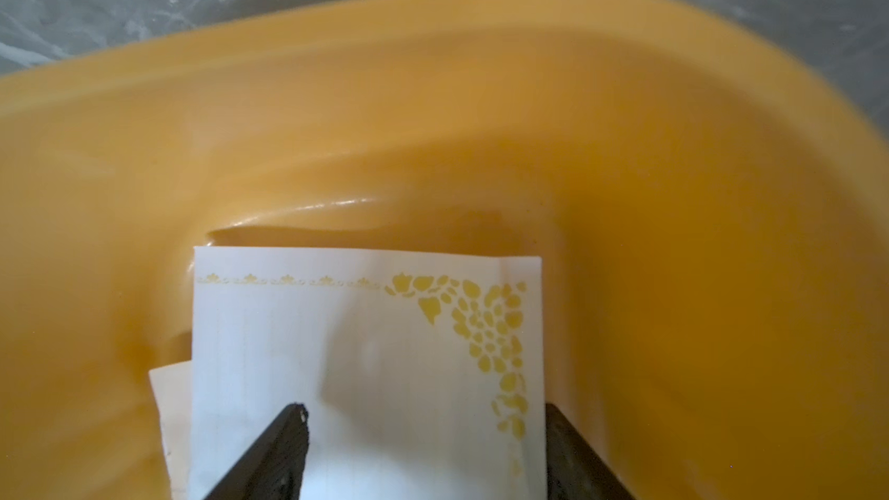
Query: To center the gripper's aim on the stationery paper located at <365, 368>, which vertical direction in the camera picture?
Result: up
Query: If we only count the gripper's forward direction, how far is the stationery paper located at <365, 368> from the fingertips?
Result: 0.3 inches
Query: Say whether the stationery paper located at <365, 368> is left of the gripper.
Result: yes
